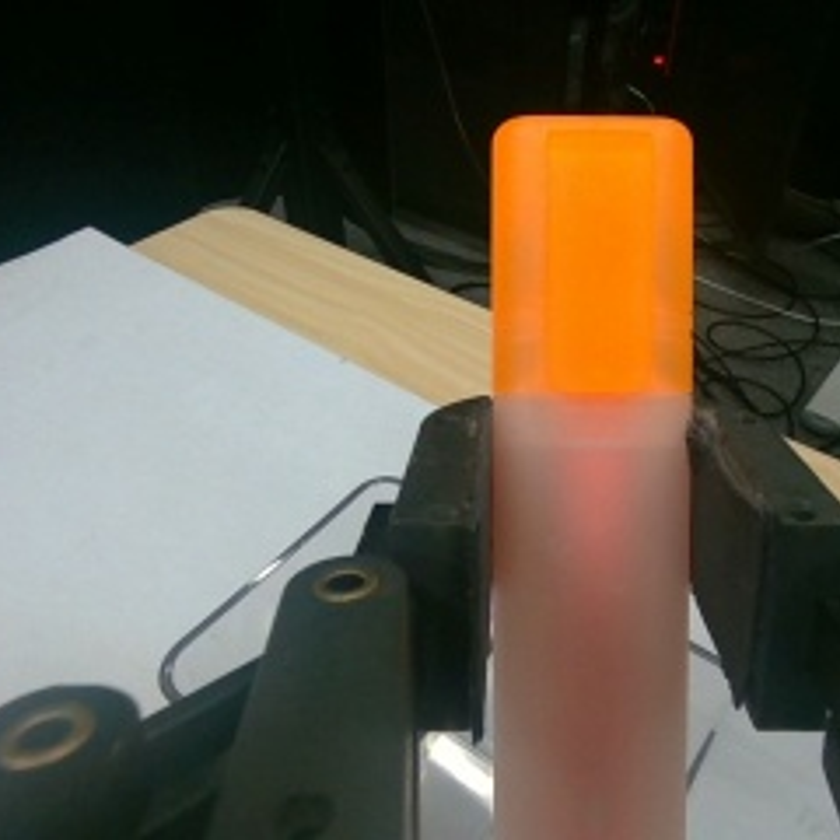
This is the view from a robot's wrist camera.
Judging by the image, how wide do you think the orange cap is, in cm?
2.2 cm.
Can you tell how far the orange marker is from the camera, in cm?
8.3 cm.
Not the pixel distance, the real one: how far is the orange marker at pixel [593, 253] from the orange cap at pixel [593, 187], in cm?
0.7 cm.
How far away does the orange cap sit from the point where this was shot, in cm?
8.2 cm.
